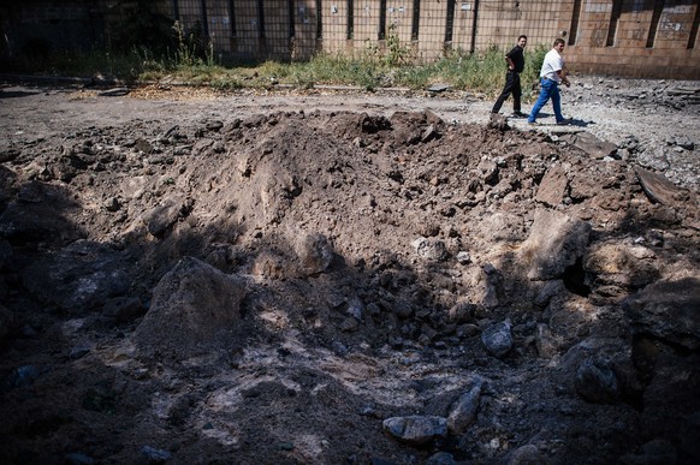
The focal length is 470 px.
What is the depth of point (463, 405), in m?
2.926
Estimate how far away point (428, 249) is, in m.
4.633
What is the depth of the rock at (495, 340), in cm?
372.9
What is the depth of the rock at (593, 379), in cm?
285.7
